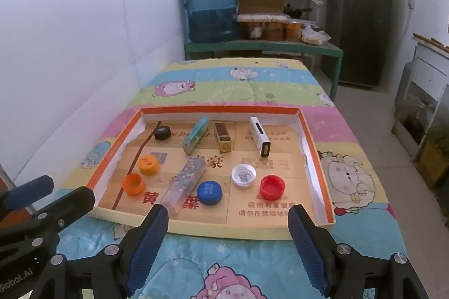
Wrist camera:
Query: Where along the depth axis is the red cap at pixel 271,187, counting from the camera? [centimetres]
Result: In camera coordinates, the red cap at pixel 271,187 has a depth of 25.1 centimetres.
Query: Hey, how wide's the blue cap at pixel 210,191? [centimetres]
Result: The breadth of the blue cap at pixel 210,191 is about 3.0 centimetres.
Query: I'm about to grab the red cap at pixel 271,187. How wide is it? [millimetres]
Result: The estimated width of the red cap at pixel 271,187 is 31 millimetres.
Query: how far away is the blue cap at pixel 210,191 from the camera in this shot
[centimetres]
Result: Along the camera's viewing axis, the blue cap at pixel 210,191 is 23.8 centimetres out.
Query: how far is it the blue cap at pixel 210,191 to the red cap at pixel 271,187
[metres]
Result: The real-world distance between the blue cap at pixel 210,191 and the red cap at pixel 271,187 is approximately 0.076 metres.
